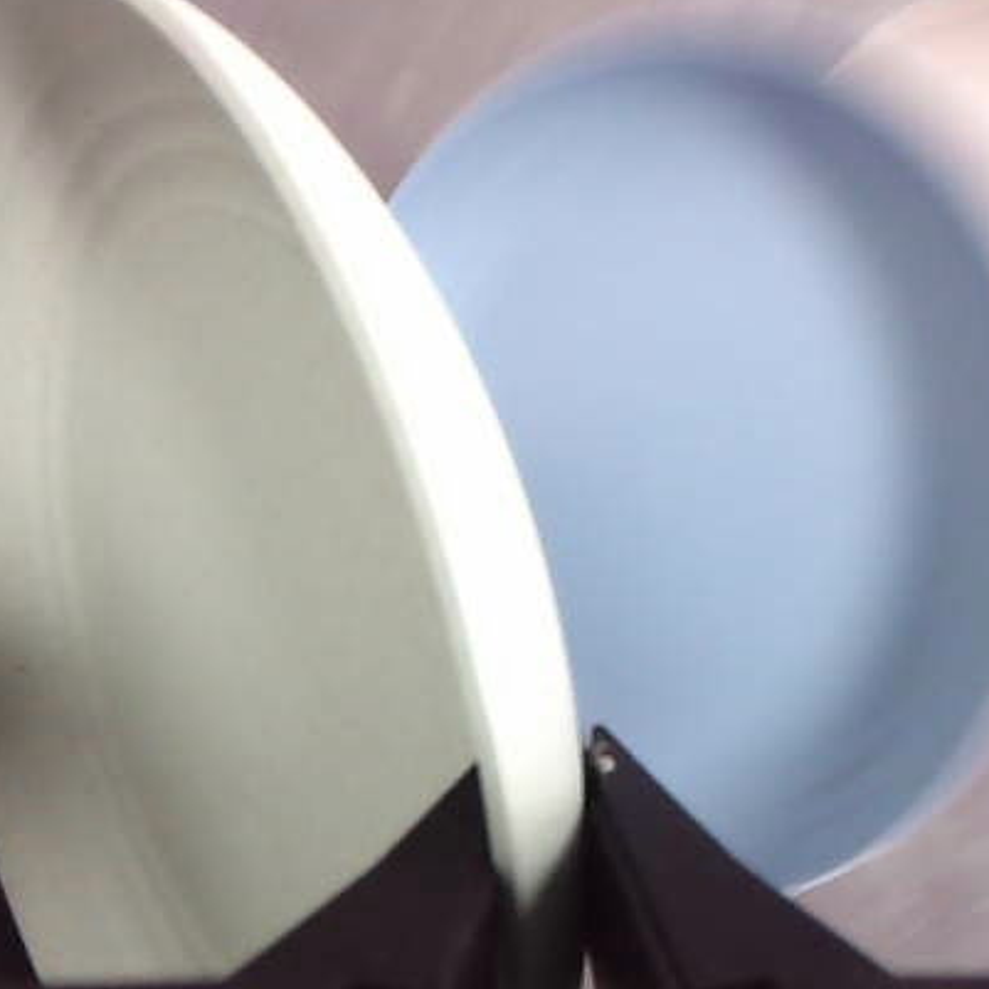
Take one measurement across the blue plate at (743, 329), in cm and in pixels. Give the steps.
Real size: about 18.4 cm
Edge pixels: (627, 43), (911, 814)
Size in the image = sqrt((911 - 627)^2 + (814 - 43)^2) = 822 px
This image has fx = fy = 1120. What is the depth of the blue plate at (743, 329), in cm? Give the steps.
Depth = focal length * real size / size in the image = 1120 * 18.4 / 822 = 25.1 cm
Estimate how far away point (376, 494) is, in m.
0.149
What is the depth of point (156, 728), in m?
0.215
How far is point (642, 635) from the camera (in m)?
0.288
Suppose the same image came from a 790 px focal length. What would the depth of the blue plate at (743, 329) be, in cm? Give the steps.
Depth = focal length * real size / size in the image = 790 * 18.4 / 822 = 17.7 cm
